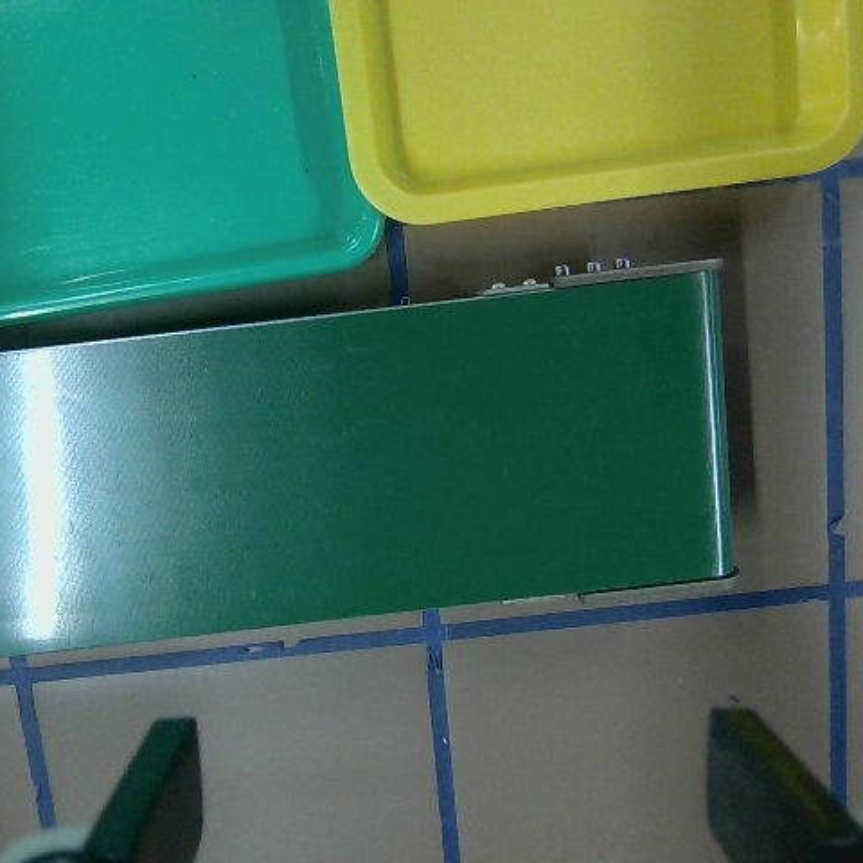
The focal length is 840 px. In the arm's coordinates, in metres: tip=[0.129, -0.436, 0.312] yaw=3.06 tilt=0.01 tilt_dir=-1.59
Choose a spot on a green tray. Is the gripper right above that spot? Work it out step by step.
Green tray: at (81, 153)
Going straight down, the gripper lands at: (413, 500)
Gap right in the picture: about -0.170 m
Gap up in the picture: about 0.180 m
Picture right, in the arm's axes = (cos(yaw), sin(yaw)) = (cos(3.06), sin(3.06)) = (-0.997, 0.082)
Picture up, in the arm's axes = (-sin(yaw), cos(yaw)) = (-0.082, -0.997)
Move = gap right * picture right + gap up * picture up = -0.170 * (-0.997, 0.082) + 0.180 * (-0.082, -0.997) = (0.155, -0.193) m
Goal = tip + move = (0.129, -0.436) + (0.155, -0.193) = (0.284, -0.629) m
Length of the move = sqrt(0.155^2 + (-0.193)^2) = 0.248 m
Lined up (within 0.02 m)? 0.248 >= 0.02, so no
